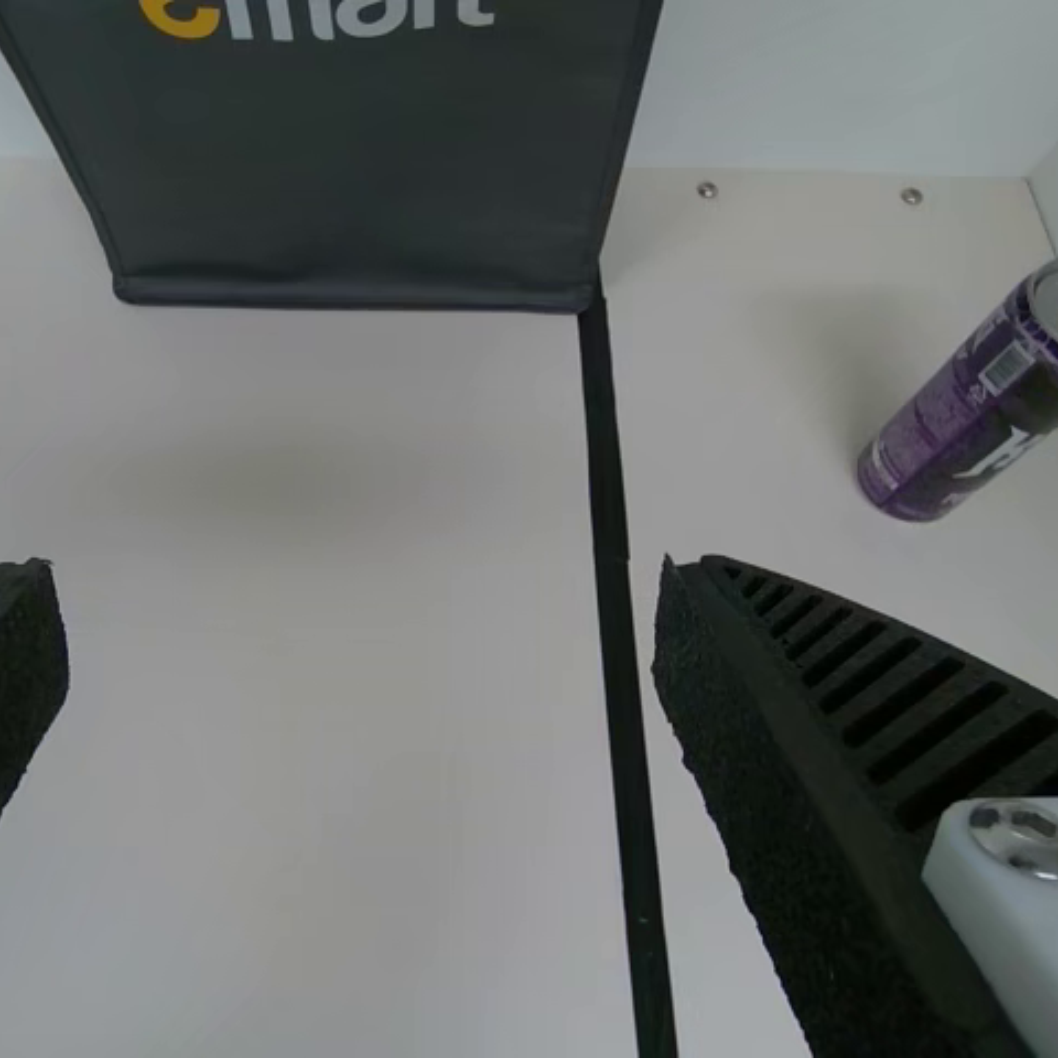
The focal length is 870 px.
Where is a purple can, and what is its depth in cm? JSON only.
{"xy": [1050, 351], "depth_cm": 35.3}
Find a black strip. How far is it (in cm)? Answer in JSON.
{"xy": [600, 397], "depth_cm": 51.6}
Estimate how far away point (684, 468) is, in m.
0.496
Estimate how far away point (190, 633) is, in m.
0.449
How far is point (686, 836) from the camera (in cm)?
40.9
